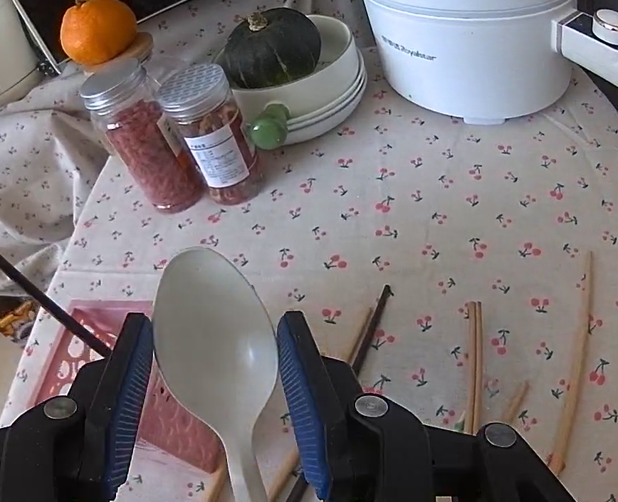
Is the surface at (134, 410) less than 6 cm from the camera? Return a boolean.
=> False
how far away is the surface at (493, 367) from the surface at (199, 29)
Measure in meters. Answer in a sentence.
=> The segment joining the surface at (199, 29) and the surface at (493, 367) has a length of 0.527 m.
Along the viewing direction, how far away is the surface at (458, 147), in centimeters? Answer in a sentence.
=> The surface at (458, 147) lies at roughly 37.8 cm from the camera.
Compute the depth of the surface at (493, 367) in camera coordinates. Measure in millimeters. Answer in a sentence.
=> From the lens, the surface at (493, 367) is about 257 mm away.
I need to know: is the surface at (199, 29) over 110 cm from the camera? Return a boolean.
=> False
